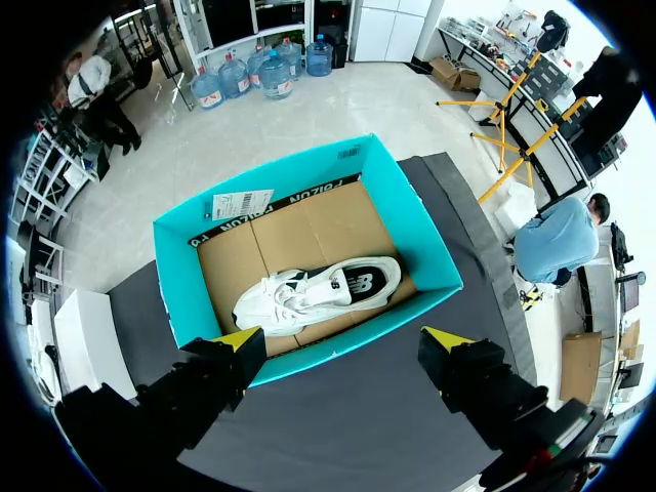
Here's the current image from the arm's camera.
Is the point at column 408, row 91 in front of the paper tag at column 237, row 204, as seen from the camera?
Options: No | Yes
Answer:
No
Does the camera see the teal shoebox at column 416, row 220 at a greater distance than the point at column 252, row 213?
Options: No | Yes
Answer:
No
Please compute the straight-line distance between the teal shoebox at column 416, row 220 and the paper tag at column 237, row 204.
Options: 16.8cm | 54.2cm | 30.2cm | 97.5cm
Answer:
30.2cm
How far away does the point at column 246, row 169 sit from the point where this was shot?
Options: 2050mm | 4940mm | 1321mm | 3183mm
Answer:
1321mm
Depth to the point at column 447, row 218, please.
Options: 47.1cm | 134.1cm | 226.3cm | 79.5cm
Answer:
47.1cm
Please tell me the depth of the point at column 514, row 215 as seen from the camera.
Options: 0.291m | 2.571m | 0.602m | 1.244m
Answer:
1.244m
